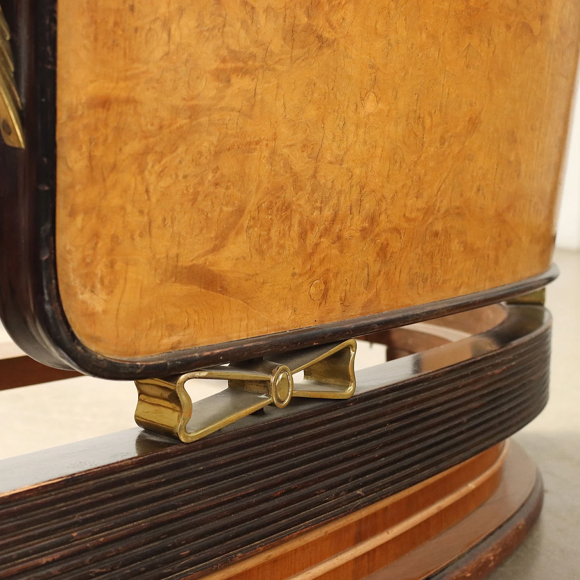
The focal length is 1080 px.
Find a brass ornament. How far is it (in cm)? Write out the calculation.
Location: (244, 389)
Edges: (135, 417), (352, 363)
Span in the image = sqrt((352 - 135)^2 + (417 - 363)^2) = 224 px
Actual span ≈ 15.0 cm
Distance from the camera = focal length * actual span / span in the image = 1080 * 15.0 / 224 = 72.3 cm
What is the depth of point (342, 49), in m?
0.709
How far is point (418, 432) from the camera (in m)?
0.853
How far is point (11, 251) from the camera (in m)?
0.593
